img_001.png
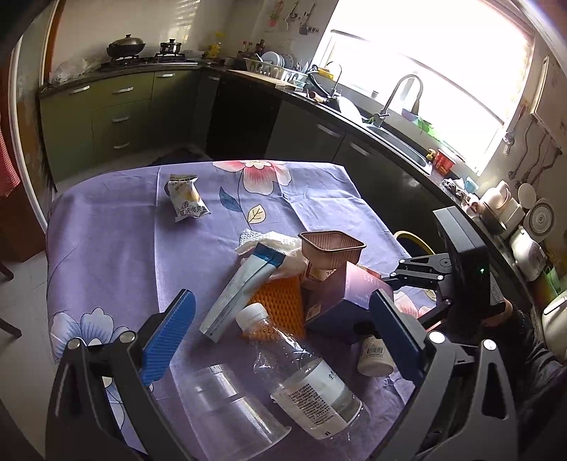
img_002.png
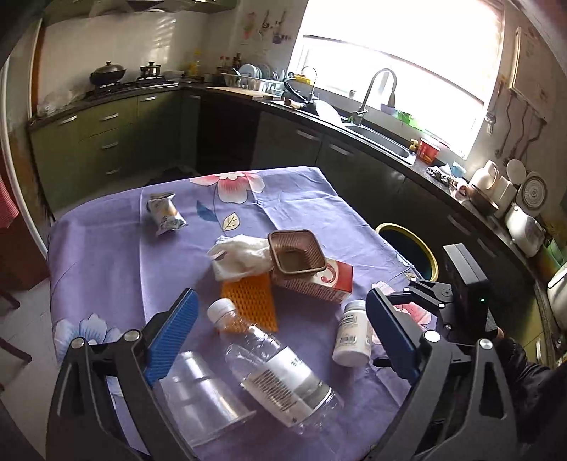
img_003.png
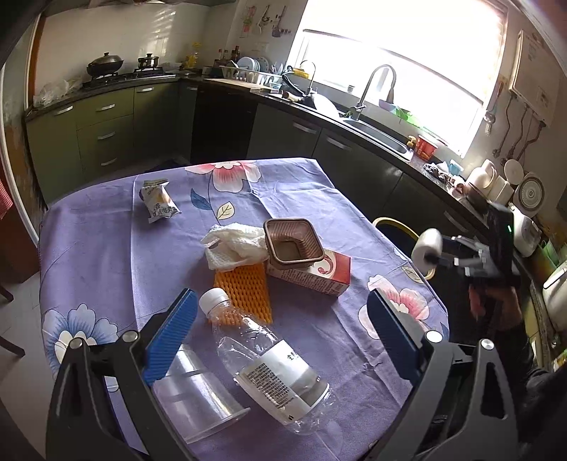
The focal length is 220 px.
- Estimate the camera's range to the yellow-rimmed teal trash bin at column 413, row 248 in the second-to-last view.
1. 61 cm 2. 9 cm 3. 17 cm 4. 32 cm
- 1.
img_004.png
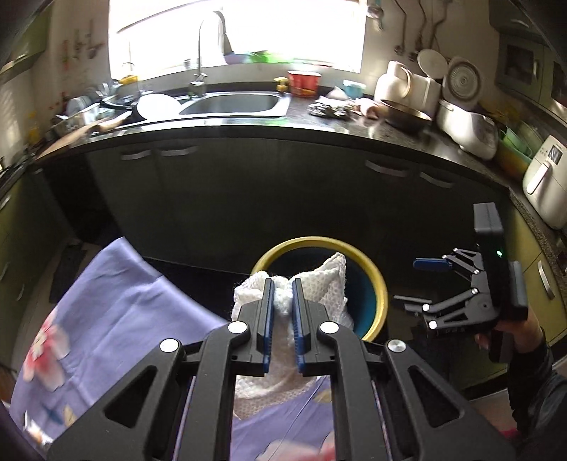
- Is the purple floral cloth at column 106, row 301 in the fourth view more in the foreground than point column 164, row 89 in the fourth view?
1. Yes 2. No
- 1.
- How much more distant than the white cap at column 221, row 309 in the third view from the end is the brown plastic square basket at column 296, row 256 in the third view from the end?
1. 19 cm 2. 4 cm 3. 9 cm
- 3.
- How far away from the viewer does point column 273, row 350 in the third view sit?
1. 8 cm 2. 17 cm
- 2.
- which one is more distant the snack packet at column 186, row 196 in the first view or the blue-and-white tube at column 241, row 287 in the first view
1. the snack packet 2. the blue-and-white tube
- 1.
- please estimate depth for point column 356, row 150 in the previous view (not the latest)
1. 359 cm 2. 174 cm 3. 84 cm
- 3.
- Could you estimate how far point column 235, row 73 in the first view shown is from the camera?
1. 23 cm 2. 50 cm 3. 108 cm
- 3.
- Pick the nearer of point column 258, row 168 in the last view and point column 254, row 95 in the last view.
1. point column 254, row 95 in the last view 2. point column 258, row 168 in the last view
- 2.
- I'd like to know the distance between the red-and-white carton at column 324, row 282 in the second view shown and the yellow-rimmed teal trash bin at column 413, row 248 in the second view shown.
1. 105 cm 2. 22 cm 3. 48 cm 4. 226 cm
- 3.
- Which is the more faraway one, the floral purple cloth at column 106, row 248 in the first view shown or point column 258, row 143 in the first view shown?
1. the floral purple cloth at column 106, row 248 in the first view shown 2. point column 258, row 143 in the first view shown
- 2.
